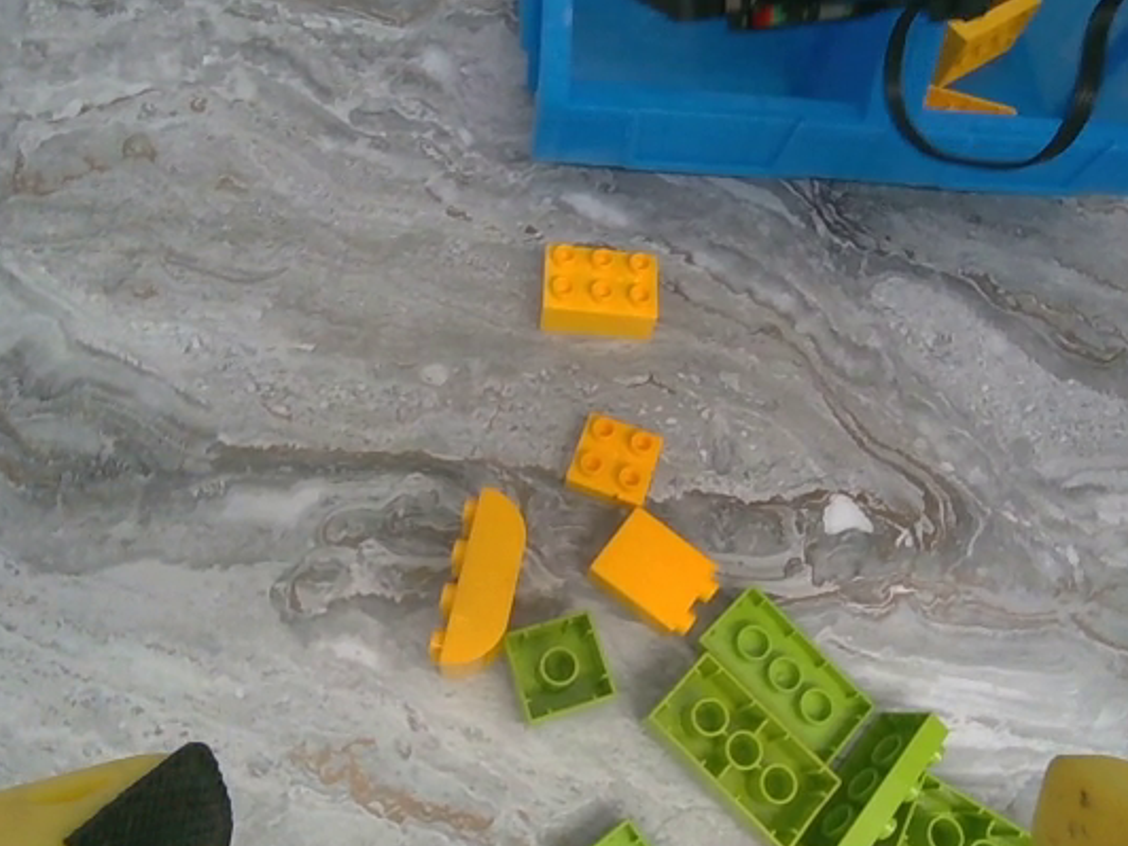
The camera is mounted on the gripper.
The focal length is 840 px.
is the green square brick at 560,668 more than 20 mm across Answer: yes
Does the orange block at 649,567 span less than 20 mm in width? Answer: no
In the wrist camera image, which vertical direction is the blue bin at 639,90 from the orange block at 649,567? Reply with down or up. Answer: up
where is the orange block at 649,567 relative to the green square brick at 560,668 in camera left/right, up/down, forward/back terms? Use millimetres. Count right and down and forward as positive. Answer: +32, -34, +18
